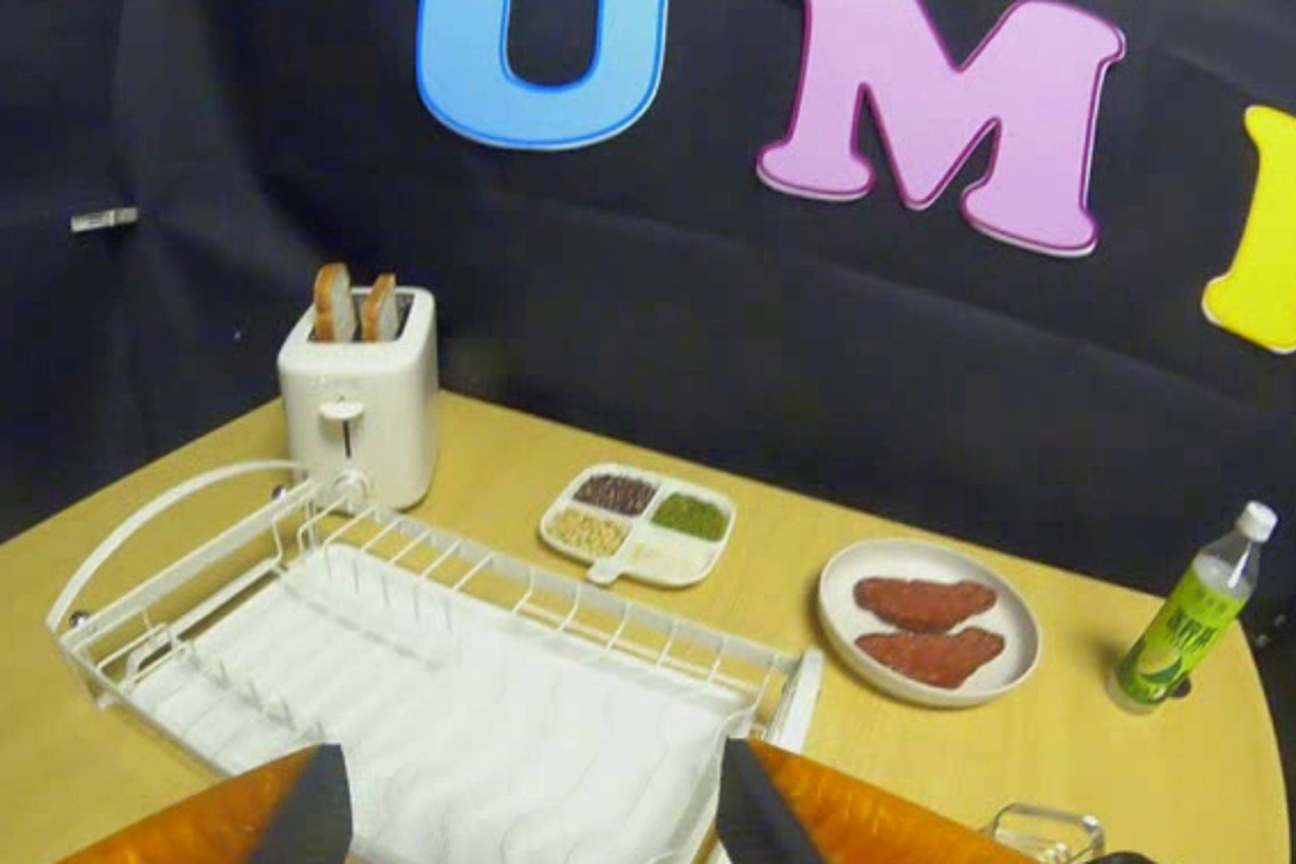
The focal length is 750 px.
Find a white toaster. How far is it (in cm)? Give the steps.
Position in the image: (357, 387)
Endpoints: (281, 402), (434, 396)
Apparent span = √((434 - 281)² + (402 - 396)²) = 153 px
Actual span ≈ 12.3 cm
Depth = focal length × actual span / apparent span = 750 × 12.3 / 153 = 60.3 cm
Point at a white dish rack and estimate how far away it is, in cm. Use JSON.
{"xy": [531, 707], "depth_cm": 44.0}
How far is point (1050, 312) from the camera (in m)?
0.61
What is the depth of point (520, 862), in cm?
33.2
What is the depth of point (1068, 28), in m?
0.47
